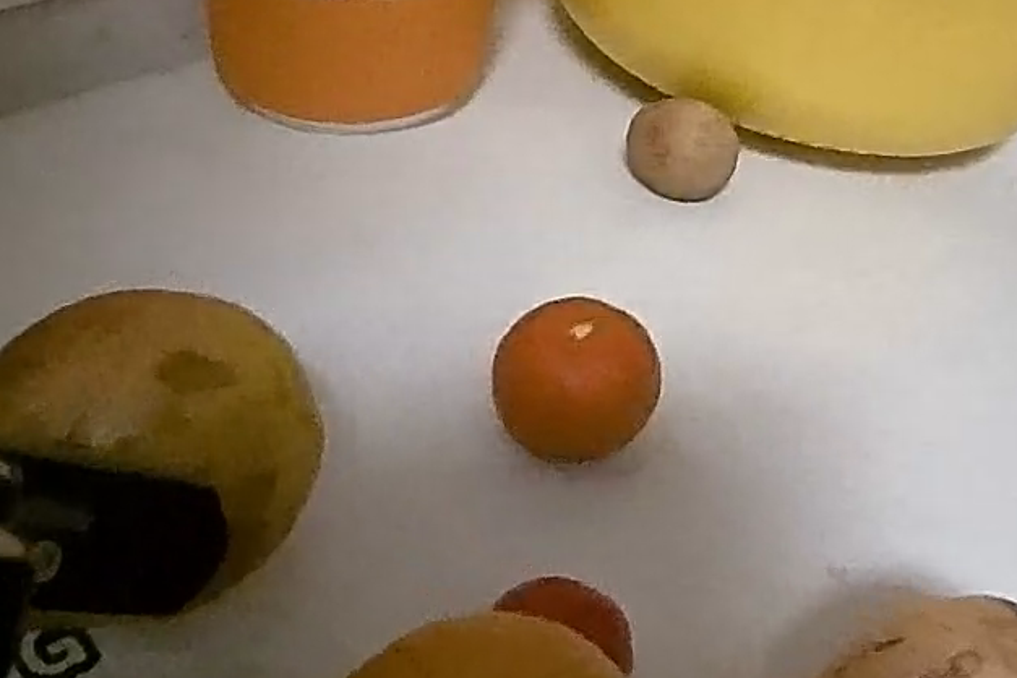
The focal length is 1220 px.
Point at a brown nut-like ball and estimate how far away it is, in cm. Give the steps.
Pixel: (685, 146)
Edges: (626, 150), (738, 150)
Size in the image = 738 - 626 = 112 px
Actual size ≈ 2.9 cm
Distance = focal length · actual size / size in the image = 1220 · 2.9 / 112 = 31.6 cm
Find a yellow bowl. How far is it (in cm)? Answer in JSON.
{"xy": [829, 8], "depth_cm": 27.6}
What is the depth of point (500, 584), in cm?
21.4
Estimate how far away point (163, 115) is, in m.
0.319
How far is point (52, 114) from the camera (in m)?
0.314
